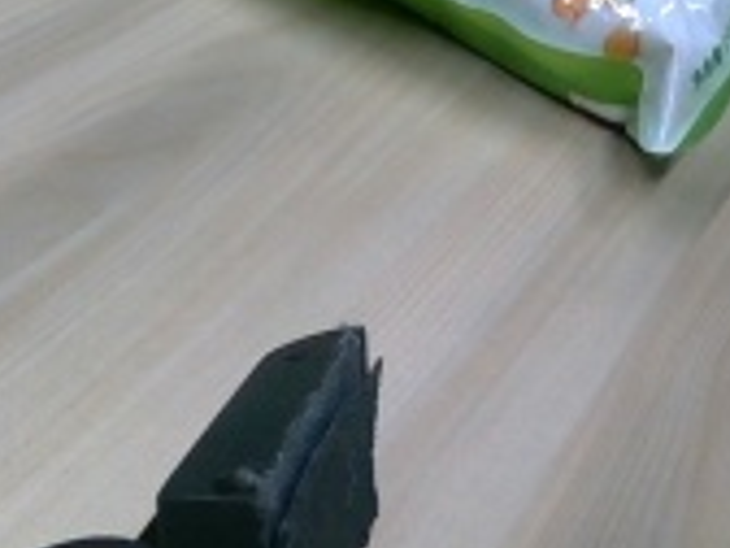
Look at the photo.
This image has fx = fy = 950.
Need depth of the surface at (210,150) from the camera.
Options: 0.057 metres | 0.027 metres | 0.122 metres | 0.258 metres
0.258 metres
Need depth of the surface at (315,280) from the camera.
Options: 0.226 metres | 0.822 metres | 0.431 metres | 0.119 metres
0.226 metres
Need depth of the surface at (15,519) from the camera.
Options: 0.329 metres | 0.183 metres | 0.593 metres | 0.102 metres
0.183 metres
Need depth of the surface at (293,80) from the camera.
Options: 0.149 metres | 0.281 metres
0.281 metres
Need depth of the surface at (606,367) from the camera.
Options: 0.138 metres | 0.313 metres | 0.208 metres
0.208 metres
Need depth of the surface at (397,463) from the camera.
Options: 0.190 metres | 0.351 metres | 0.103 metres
0.190 metres
